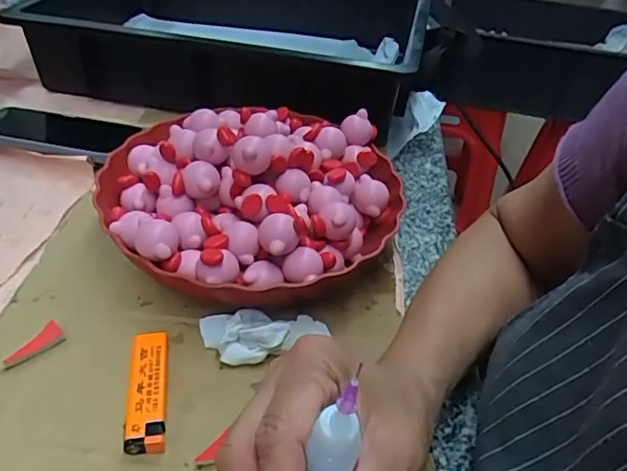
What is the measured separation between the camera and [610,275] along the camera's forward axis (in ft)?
0.781

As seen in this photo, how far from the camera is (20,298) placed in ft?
1.264

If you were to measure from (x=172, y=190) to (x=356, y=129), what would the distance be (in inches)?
7.12

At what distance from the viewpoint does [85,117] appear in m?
0.577

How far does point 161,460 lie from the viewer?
307 millimetres

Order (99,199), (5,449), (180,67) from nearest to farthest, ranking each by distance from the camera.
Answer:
(5,449), (99,199), (180,67)

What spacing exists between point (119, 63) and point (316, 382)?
47.4 centimetres

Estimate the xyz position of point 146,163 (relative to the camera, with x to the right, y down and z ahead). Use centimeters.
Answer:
(-13.8, -5.9, 44.0)

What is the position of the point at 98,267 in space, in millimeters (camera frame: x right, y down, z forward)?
(-167, 25, 416)

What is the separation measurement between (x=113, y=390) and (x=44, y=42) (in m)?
0.415

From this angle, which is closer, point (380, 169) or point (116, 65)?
point (380, 169)

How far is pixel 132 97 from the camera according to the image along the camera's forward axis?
0.610m

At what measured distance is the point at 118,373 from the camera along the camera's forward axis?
0.350 m

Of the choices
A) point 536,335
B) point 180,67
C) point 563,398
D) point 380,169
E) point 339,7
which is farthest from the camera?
point 339,7

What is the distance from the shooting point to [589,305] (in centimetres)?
24.5

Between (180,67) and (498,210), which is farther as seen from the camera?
(180,67)

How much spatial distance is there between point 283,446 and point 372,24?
690 mm

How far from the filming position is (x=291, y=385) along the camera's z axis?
0.224 m

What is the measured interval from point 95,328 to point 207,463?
0.436ft

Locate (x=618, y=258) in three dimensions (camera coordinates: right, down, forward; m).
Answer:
(0.136, 0.010, 0.239)

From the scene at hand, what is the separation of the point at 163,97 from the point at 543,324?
19.07 inches

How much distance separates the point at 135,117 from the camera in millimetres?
604

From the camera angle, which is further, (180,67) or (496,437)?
(180,67)
